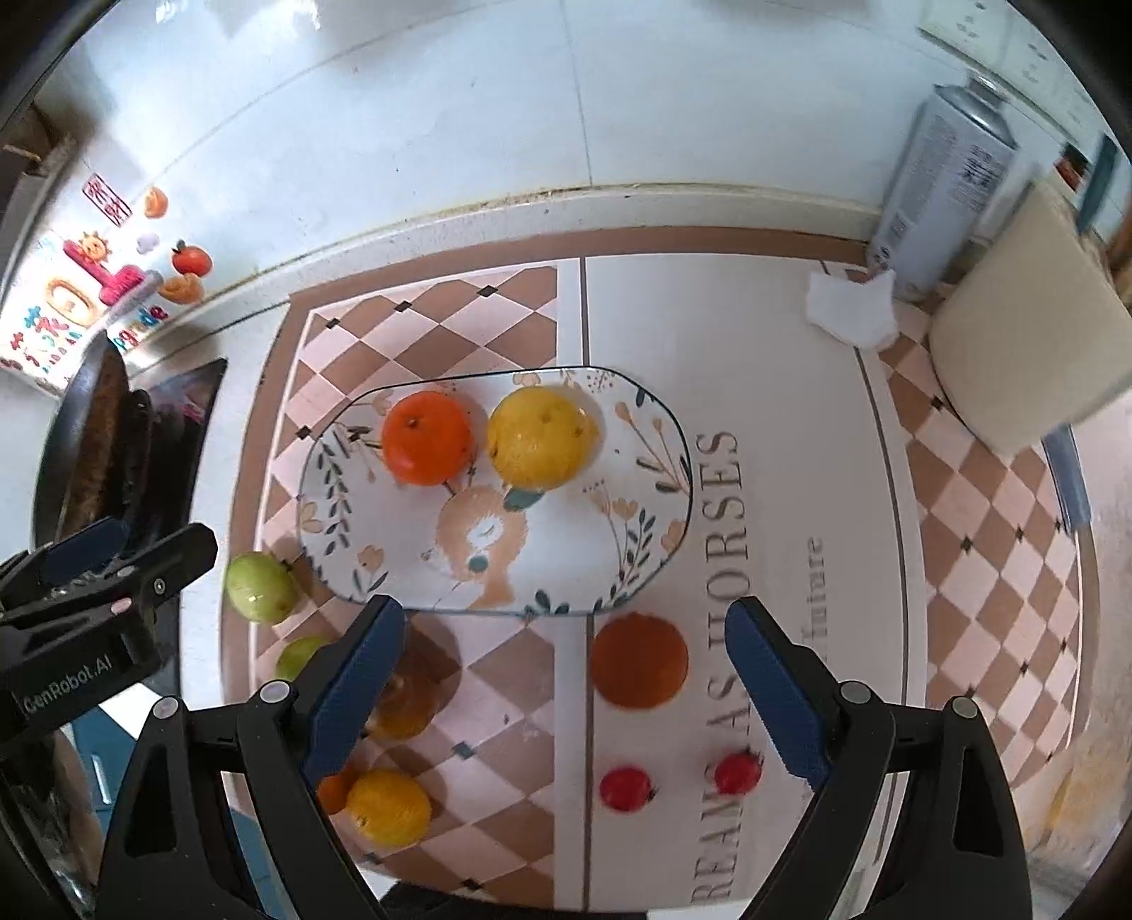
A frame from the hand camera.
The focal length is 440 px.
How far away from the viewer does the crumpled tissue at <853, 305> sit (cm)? Somewhere near 28.2 cm.
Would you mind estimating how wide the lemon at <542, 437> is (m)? About 0.058 m, judging by the image.
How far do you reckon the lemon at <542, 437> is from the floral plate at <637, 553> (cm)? It's about 8.8 cm.
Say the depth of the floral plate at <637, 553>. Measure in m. Estimated at 0.252 m.
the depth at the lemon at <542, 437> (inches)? About 9.1 in from the camera.
